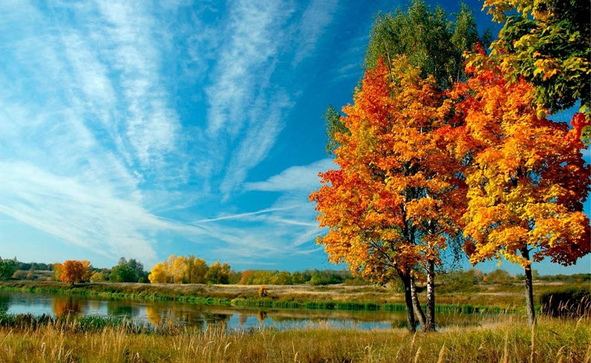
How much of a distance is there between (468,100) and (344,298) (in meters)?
43.0

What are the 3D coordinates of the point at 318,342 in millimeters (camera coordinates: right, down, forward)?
(672, 4812, 10992)

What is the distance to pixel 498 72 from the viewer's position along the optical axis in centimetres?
1120

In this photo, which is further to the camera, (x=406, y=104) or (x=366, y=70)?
(x=366, y=70)

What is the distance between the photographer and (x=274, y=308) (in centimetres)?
4972

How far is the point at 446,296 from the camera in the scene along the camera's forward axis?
53812 millimetres

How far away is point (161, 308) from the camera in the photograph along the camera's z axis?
4506 cm

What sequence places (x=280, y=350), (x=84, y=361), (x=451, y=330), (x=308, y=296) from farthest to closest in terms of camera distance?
1. (x=308, y=296)
2. (x=451, y=330)
3. (x=280, y=350)
4. (x=84, y=361)

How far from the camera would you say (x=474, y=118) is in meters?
15.2

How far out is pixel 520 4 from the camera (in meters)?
10.6

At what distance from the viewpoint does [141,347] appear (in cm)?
997

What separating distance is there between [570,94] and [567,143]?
4.37 metres

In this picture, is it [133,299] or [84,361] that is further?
[133,299]

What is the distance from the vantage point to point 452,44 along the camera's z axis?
838 inches

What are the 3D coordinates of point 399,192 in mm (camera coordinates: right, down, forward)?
(4827, 494, 17031)

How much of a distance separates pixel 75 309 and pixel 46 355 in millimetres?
36232

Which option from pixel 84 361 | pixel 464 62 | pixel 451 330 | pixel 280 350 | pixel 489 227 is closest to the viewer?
pixel 84 361

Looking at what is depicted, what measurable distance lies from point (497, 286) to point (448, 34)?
54312 millimetres

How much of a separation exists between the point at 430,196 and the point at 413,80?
565 centimetres

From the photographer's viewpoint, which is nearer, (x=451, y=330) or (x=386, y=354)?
(x=386, y=354)

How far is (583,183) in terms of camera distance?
14.3 m

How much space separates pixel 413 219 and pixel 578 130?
6846 millimetres

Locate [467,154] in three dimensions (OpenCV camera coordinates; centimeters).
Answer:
(812, -126, 1742)
